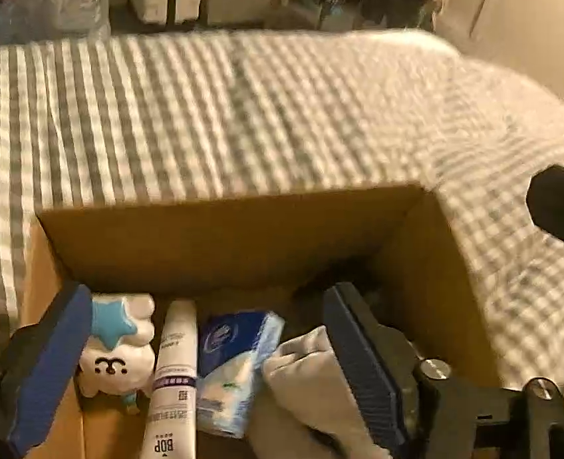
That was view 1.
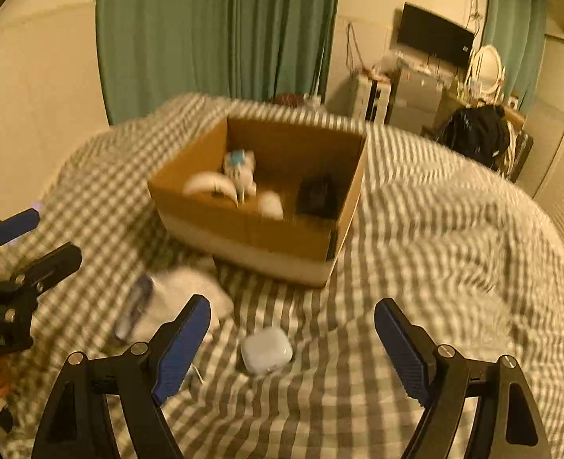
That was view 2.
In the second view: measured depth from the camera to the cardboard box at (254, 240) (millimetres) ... 229
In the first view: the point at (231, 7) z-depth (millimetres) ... 1732
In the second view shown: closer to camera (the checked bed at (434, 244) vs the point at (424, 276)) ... point at (424, 276)
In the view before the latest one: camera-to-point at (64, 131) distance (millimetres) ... 295
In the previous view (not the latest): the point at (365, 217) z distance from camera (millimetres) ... 238
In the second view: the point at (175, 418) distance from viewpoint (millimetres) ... 153
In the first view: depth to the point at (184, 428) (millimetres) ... 186
